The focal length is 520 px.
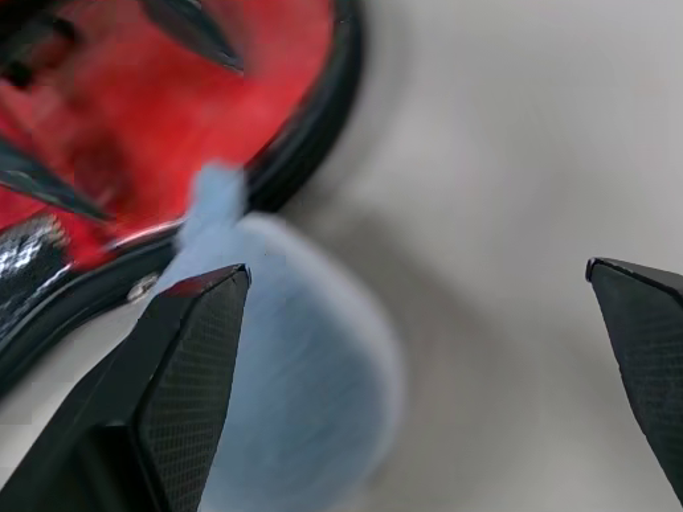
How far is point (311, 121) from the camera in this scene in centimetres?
20.5

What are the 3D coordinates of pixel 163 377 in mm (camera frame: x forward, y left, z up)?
(66, 22, -15)

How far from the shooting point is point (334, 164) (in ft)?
0.717

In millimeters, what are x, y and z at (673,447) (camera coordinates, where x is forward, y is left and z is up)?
(76, -49, -28)

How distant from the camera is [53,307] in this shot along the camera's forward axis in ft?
0.698

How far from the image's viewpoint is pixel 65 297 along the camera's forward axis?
21.2 centimetres

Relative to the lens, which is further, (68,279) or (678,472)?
(68,279)

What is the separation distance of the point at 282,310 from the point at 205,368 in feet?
0.205

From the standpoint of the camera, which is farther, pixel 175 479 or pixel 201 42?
pixel 201 42

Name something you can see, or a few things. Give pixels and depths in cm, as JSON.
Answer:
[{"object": "charm", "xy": [293, 394], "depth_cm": 13.6}]

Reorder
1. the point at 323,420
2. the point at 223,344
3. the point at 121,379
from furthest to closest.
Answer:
the point at 323,420 → the point at 223,344 → the point at 121,379

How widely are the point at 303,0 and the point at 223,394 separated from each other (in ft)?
0.609

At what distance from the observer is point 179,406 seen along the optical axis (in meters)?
0.071

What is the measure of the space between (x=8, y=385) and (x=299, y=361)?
0.504ft

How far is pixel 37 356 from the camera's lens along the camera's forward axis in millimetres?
222

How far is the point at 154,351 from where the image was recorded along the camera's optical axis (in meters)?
0.069

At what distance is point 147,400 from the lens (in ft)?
0.207

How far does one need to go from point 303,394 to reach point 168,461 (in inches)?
2.79
